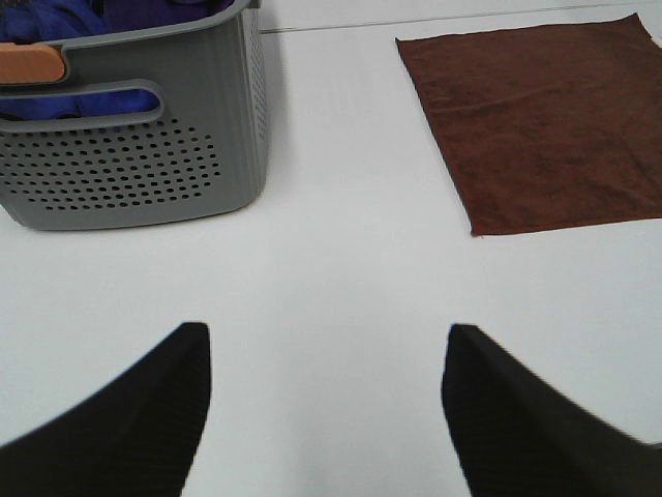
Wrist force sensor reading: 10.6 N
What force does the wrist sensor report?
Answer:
The wrist sensor reports a force of 10.6 N.
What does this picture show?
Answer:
A gripper's two dark fingers point over a white surface that holds a grey perforated plastic basket with blue and purple cloth inside and a brown cloth laid flat.
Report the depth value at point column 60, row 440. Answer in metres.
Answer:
0.071 m.
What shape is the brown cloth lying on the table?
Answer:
Roughly rectangular
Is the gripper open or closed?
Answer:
Open
